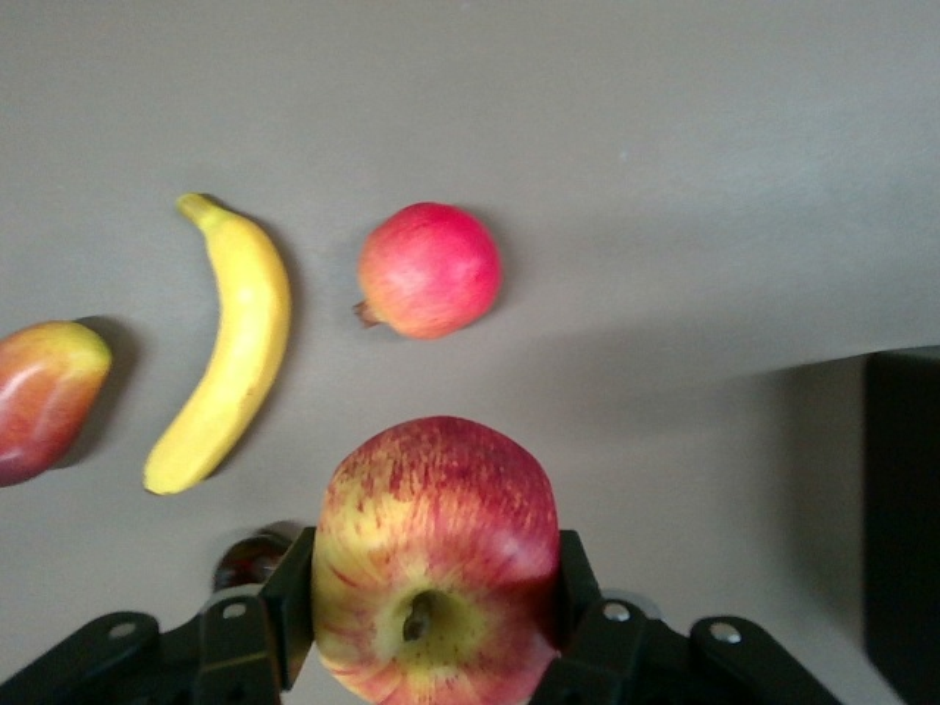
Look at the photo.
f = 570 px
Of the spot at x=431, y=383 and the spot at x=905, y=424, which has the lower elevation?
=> The spot at x=431, y=383
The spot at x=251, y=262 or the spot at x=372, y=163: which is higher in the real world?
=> The spot at x=251, y=262
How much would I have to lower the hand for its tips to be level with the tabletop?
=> 21.3 cm
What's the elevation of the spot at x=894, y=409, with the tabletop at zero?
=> 2.6 cm
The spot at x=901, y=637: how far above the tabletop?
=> 3.9 cm
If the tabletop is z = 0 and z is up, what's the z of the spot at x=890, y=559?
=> 2.7 cm
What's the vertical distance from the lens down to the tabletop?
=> 36.5 cm
